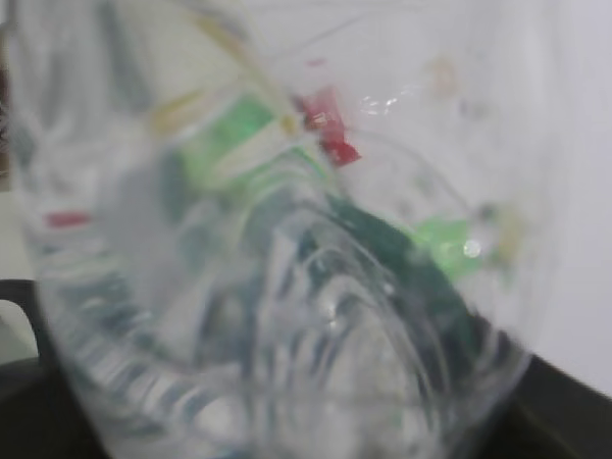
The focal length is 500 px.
In this image, the depth of the point at column 314, row 35 is roughly 33.4 centimeters.
Weighing the point at column 9, row 213 against the point at column 607, row 113 for camera distance, the nearer is the point at column 9, row 213.
The actual distance between the point at column 594, row 64 and the point at column 224, row 17 is close to 26.9 centimeters.
